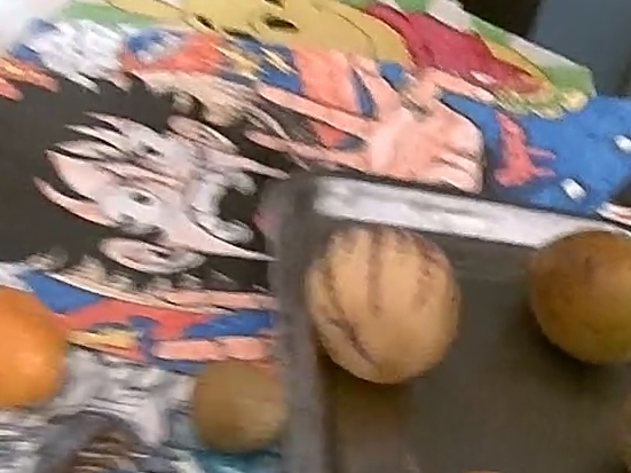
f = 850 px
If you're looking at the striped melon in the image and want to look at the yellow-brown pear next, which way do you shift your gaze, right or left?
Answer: right
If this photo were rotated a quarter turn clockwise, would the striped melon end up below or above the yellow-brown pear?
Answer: above
